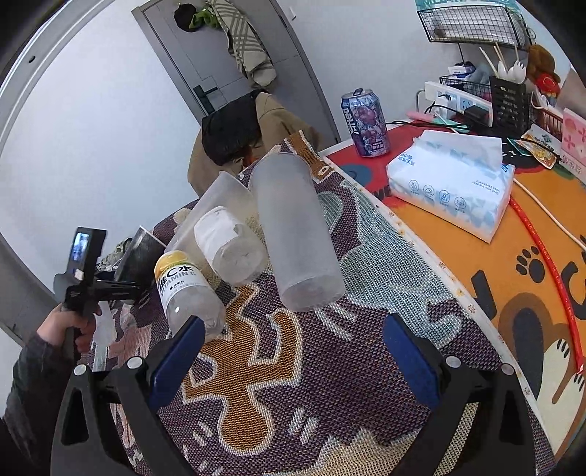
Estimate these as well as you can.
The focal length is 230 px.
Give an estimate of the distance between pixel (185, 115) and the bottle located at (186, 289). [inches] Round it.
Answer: 61
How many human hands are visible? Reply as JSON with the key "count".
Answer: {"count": 1}
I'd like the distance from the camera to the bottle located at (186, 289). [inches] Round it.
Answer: 8
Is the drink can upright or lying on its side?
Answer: Upright
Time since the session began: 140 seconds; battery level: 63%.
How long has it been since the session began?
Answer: 140 seconds
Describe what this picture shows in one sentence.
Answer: A room with surfaces covered in patterned cloth holds several pale, rounded containers, a drink can, a white packet and other items, while a hand at the left holds a black device and black gripper jaws show at the bottom.
